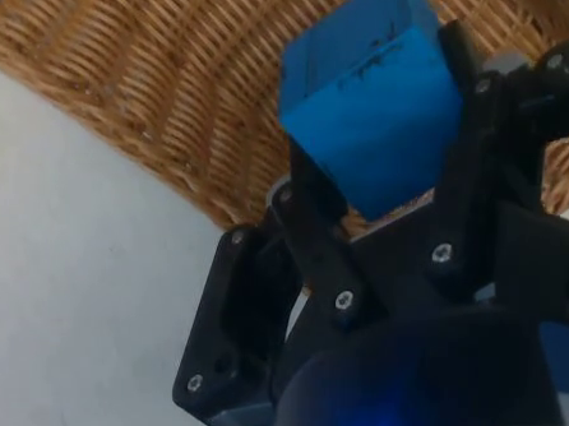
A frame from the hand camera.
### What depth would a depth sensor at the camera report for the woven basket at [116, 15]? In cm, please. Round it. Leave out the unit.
35

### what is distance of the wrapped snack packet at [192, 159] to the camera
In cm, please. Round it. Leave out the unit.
no wrapped snack packet in this image

